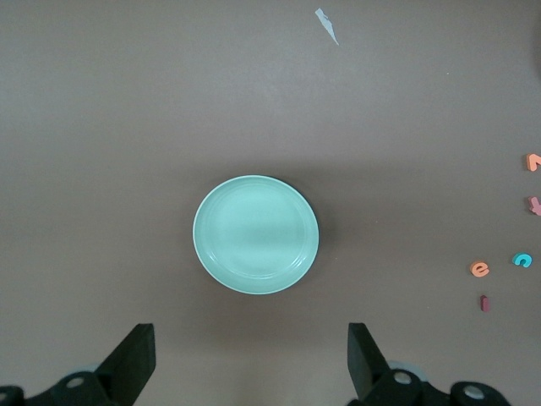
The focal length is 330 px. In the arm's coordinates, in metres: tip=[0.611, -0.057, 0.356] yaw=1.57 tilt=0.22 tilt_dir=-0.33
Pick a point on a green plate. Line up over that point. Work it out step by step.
Green plate: at (256, 234)
Spot straight below the gripper: (281, 183)
Error right in the image ≈ -0.043 m
Error up in the image ≈ -0.089 m
Image right, in the arm's axes = (cos(yaw), sin(yaw)) = (cos(1.57), sin(1.57)) = (0.001, 1.000)
Image up, in the arm's axes = (-sin(yaw), cos(yaw)) = (-1.000, 0.001)
Move = error right × image right + error up × image up = -0.043 × (0.001, 1.000) + (-0.089) × (-1.000, 0.001) = (0.089, -0.043) m
Target = tip + move = (0.611, -0.057) + (0.089, -0.043) = (0.700, -0.100) m
Length of the move = √(0.089² + (-0.043)²) = 0.099 m
Lined up to begin with (within 0.02 m)? 0.099 ≥ 0.02, so no
